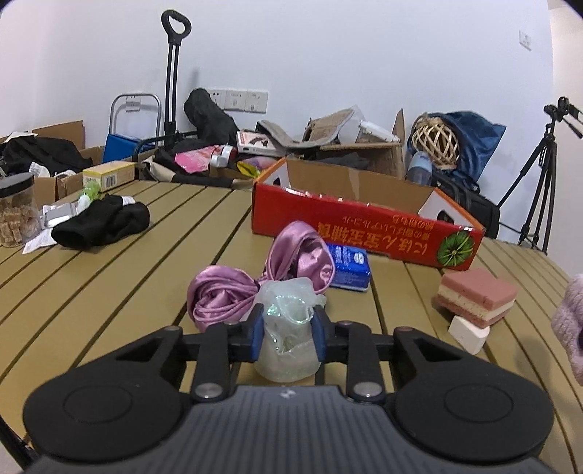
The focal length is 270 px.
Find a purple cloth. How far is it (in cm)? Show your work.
Pixel: (221, 293)
Edges: (191, 318), (326, 247)
Size in pixels = sqrt((326 - 191)^2 + (318 - 247)^2) = 153 px
Real size ≈ 11.6 cm
Distance = focal length * real size / size in pixels = 270 * 11.6 / 153 = 20.5 cm
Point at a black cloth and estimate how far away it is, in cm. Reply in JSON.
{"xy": [106, 221], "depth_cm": 29.5}
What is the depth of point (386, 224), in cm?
33.9
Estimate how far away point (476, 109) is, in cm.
89.3
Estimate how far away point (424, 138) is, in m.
0.862
